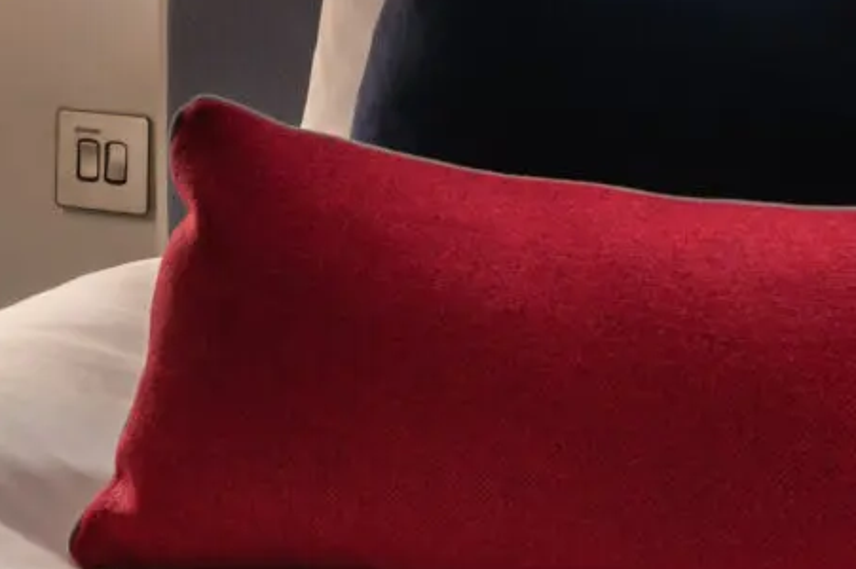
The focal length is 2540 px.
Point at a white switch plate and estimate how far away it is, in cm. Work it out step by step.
Position in the image: (105, 141)
Endpoints: (73, 109), (131, 213)
Apparent size = sqrt((131 - 73)^2 + (213 - 109)^2) = 119 px
True size: about 10.1 cm
Distance = focal length * true size / apparent size = 2540 * 10.1 / 119 = 215.6 cm
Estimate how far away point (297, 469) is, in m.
1.320
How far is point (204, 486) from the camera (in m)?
1.337
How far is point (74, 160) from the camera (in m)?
2.154
